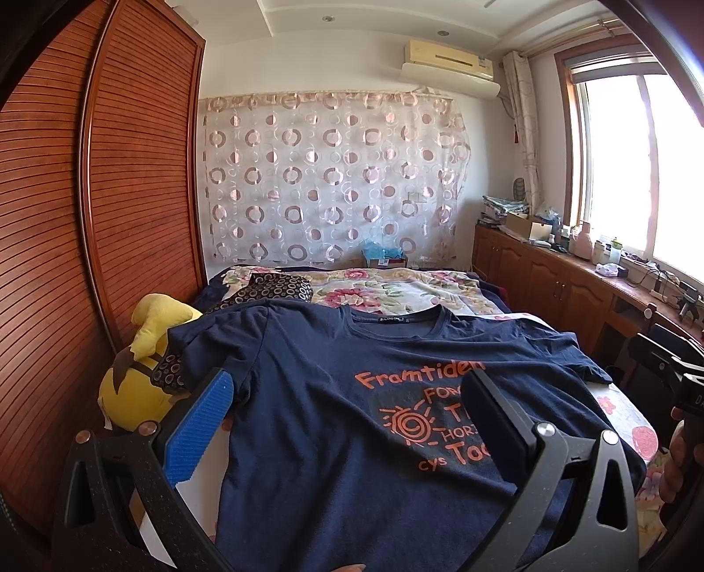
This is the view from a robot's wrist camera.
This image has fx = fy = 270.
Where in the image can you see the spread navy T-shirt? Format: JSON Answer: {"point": [335, 423]}
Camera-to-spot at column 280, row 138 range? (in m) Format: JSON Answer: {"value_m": 1.76}
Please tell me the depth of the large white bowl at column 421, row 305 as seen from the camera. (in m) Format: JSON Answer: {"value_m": null}
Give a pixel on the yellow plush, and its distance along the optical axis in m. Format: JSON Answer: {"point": [145, 352], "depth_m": 0.43}
